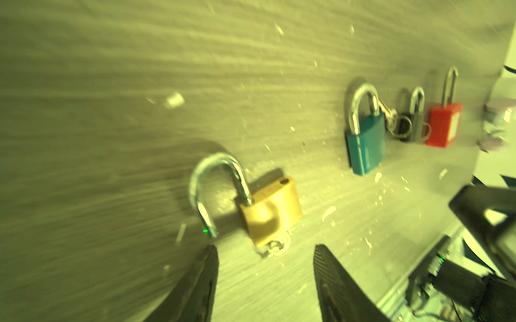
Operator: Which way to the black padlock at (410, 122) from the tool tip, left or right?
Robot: right
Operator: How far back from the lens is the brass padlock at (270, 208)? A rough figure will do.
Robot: 4in
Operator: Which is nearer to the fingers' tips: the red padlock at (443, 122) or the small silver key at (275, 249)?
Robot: the small silver key
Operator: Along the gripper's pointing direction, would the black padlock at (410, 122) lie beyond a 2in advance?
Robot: yes
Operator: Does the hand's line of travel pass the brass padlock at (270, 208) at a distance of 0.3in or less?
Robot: no
